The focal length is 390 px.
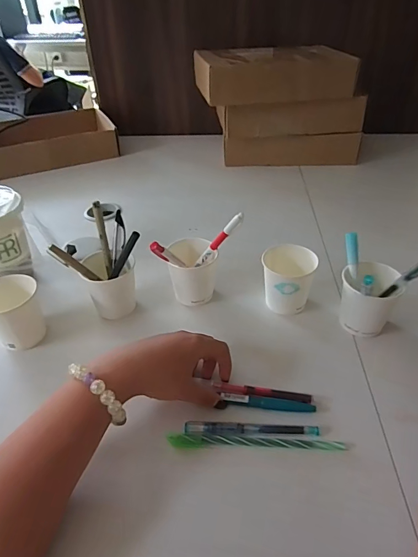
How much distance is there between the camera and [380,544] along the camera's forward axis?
30.3 centimetres

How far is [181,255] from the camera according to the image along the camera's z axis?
0.529 metres

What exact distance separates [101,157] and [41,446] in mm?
786

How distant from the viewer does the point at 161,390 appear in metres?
0.364

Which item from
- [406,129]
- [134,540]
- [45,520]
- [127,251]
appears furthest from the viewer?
[406,129]

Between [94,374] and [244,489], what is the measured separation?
0.558 feet

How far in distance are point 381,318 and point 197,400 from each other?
24.3 centimetres

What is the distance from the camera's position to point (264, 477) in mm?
352

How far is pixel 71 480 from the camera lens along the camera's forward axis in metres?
0.316

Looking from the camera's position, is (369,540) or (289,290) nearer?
(369,540)

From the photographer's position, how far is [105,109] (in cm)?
101.4

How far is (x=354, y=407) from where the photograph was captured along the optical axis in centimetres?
40.3

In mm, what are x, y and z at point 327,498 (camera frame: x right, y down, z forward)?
(102, 189, 333)

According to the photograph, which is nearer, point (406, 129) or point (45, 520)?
point (45, 520)

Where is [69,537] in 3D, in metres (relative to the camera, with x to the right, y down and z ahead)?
(-0.113, 0.210, 0.315)

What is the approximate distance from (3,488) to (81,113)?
1002 mm

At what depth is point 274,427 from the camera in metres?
0.380

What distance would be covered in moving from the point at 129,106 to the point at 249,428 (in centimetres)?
89.8

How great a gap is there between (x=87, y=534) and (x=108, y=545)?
0.020 metres

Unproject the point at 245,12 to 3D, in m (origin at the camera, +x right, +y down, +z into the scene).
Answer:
(0.081, -0.594, 0.868)

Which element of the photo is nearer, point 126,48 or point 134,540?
point 134,540

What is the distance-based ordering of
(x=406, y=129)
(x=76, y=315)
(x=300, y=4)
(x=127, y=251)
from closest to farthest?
(x=127, y=251) < (x=76, y=315) < (x=300, y=4) < (x=406, y=129)

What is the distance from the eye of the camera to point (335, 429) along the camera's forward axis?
15.05 inches
